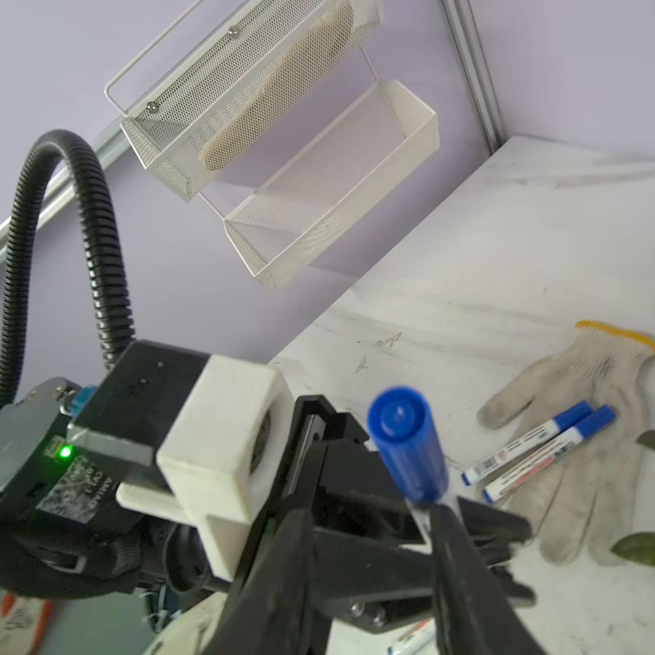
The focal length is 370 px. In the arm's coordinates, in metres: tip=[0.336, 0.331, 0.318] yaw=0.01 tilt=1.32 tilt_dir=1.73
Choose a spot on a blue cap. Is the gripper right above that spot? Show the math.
Blue cap: at (603, 417)
Going straight down, the gripper lands at: (429, 570)
Error right in the image ≈ 0.094 m
Error up in the image ≈ 0.146 m
Image right, in the arm's axes = (cos(yaw), sin(yaw)) = (cos(0.01), sin(0.01)) = (1.000, 0.010)
Image up, in the arm's axes = (-sin(yaw), cos(yaw)) = (-0.010, 1.000)
Move = error right × image right + error up × image up = 0.094 × (1.000, 0.010) + 0.146 × (-0.010, 1.000) = (0.093, 0.147) m
New position = tip + move = (0.336, 0.331) + (0.093, 0.147) = (0.429, 0.478) m
Distance to move = √(0.093² + 0.147²) = 0.174 m
Lined up (within 0.02 m)? 0.174 ≥ 0.02, so no
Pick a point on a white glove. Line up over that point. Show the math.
White glove: at (577, 499)
Going straight down, the gripper lands at: (429, 570)
Error right in the image ≈ 0.050 m
Error up in the image ≈ 0.093 m
Image right, in the arm's axes = (cos(yaw), sin(yaw)) = (cos(0.01), sin(0.01)) = (1.000, 0.010)
Image up, in the arm's axes = (-sin(yaw), cos(yaw)) = (-0.010, 1.000)
Move = error right × image right + error up × image up = 0.050 × (1.000, 0.010) + 0.093 × (-0.010, 1.000) = (0.049, 0.093) m
New position = tip + move = (0.336, 0.331) + (0.049, 0.093) = (0.385, 0.424) m
Distance to move = √(0.049² + 0.093²) = 0.105 m
Already lined up (within 0.02 m)? 0.105 ≥ 0.02, so no
